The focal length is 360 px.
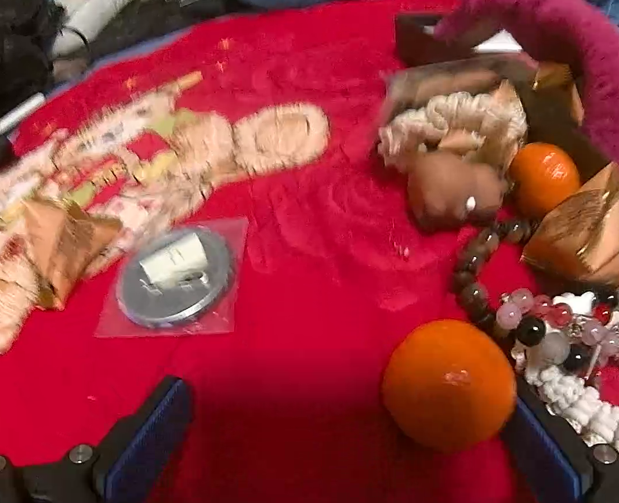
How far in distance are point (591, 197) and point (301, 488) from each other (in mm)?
138

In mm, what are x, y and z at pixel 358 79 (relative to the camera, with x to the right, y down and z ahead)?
(38, -142, 267)

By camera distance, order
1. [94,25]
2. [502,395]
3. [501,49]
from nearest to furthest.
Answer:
[502,395], [501,49], [94,25]

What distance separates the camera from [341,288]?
0.130m

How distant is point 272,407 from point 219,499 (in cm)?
3.4

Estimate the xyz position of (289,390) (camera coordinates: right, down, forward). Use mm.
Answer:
(-7, 43, 105)

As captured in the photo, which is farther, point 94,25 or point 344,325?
point 94,25

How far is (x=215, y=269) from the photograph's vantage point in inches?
5.57

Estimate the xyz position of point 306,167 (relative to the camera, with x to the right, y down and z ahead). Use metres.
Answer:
(-0.002, -0.045, 0.188)

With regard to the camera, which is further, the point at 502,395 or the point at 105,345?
the point at 105,345

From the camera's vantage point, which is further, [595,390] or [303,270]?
[303,270]

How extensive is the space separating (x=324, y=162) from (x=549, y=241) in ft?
0.399

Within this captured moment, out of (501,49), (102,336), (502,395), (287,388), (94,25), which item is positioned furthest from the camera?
(94,25)

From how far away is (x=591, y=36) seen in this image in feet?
0.345

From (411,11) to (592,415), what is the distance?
1.806 ft

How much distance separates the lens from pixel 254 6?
58.5cm

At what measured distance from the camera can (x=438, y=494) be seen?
0.076 meters

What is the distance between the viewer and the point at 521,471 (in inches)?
2.71

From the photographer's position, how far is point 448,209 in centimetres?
13.6

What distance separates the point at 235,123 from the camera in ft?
0.778

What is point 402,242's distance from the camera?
0.143 m

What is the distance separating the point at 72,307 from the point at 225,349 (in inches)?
3.43

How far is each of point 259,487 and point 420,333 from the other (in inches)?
2.53
